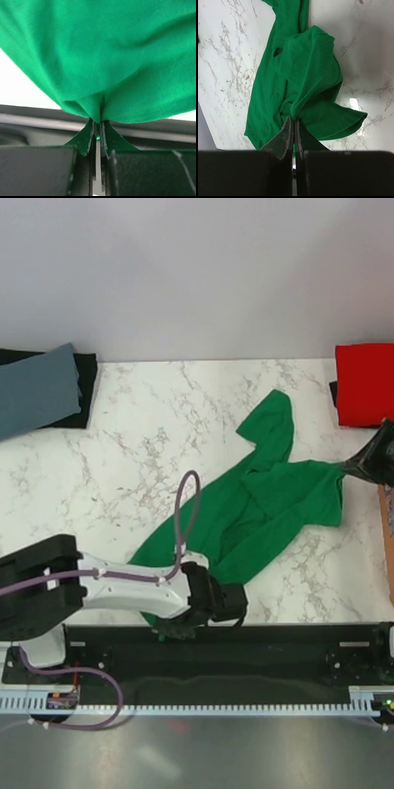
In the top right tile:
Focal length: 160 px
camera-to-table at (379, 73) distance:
260 mm
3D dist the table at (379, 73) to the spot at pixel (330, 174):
270 mm
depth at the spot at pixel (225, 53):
518 mm
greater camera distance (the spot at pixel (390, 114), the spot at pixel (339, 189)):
the spot at pixel (390, 114)
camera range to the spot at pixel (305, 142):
86 mm
